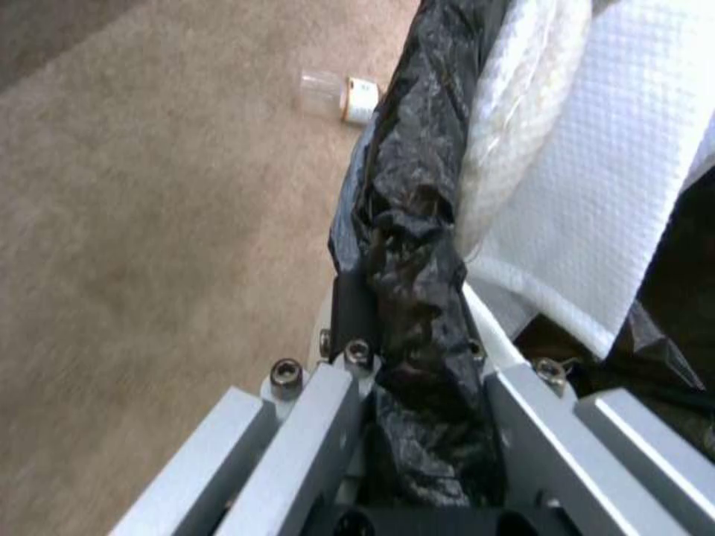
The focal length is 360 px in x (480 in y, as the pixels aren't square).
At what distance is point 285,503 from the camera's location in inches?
2.37

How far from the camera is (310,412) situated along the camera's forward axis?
0.076 meters

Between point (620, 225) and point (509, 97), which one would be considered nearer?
point (509, 97)

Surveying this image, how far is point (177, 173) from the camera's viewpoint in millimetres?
488

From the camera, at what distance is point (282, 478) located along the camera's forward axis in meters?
0.064

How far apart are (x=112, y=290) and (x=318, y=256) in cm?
24.8

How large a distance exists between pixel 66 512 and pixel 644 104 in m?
0.474

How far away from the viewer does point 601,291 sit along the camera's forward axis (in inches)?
6.47

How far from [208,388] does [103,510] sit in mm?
122

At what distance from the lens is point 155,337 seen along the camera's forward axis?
40.8 cm

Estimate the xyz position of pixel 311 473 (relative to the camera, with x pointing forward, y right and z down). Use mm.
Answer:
(67, -8, 29)

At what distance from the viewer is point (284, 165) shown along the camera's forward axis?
1.801ft

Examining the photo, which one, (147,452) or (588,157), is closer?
(588,157)

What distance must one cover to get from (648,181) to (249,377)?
393mm

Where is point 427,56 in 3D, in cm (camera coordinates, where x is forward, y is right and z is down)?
(11.0, 2.2, -4.8)

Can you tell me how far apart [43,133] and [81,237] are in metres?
0.126

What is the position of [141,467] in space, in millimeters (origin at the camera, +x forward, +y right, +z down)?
(360, -216, 152)

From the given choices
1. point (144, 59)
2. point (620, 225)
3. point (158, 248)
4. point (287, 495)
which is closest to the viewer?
point (287, 495)

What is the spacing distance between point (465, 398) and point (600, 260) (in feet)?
0.375

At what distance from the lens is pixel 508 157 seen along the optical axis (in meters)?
0.125

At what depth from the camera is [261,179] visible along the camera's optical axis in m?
0.527

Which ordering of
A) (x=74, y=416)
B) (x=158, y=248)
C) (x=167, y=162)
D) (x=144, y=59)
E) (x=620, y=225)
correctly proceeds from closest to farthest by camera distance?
(x=620, y=225)
(x=74, y=416)
(x=158, y=248)
(x=167, y=162)
(x=144, y=59)

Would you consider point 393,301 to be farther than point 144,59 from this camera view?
No
